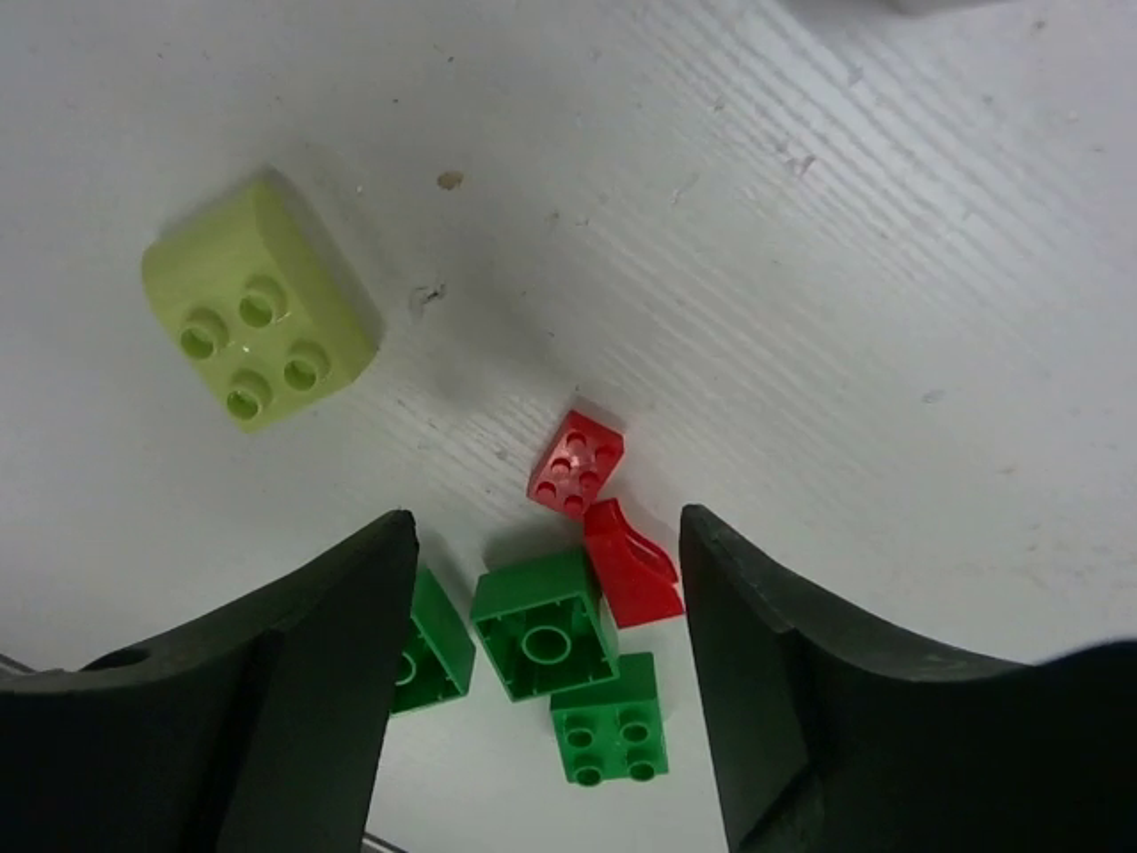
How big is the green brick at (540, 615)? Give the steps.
Actual size ~ 3.6 cm
Endpoints: (527, 561), (560, 691)
Size in the image = sqrt((560 - 527)**2 + (691 - 561)**2) = 134 px
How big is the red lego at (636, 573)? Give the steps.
Actual size ~ 3.6 cm
Endpoints: (606, 499), (655, 621)
Size in the image = sqrt((655 - 606)**2 + (621 - 499)**2) = 131 px
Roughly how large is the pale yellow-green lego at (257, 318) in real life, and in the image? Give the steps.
Actual size ~ 4.8 cm
Endpoints: (195, 219), (311, 402)
Size in the image = sqrt((311 - 195)**2 + (402 - 219)**2) = 217 px
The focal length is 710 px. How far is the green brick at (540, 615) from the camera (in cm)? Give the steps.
Depth = focal length * actual size / size in the image = 710 * 3.6 / 134 = 19.1 cm
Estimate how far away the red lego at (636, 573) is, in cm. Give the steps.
Depth = focal length * actual size / size in the image = 710 * 3.6 / 131 = 19.5 cm
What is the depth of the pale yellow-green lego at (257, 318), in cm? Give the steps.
Depth = focal length * actual size / size in the image = 710 * 4.8 / 217 = 15.7 cm
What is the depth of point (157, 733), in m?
0.055
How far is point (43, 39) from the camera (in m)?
0.145
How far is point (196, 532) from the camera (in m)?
0.199
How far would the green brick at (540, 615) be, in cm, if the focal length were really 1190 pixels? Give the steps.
Depth = focal length * actual size / size in the image = 1190 * 3.6 / 134 = 32.0 cm
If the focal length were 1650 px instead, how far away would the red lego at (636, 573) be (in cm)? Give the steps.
Depth = focal length * actual size / size in the image = 1650 * 3.6 / 131 = 45.3 cm
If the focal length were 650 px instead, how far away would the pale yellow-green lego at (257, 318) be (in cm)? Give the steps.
Depth = focal length * actual size / size in the image = 650 * 4.8 / 217 = 14.4 cm
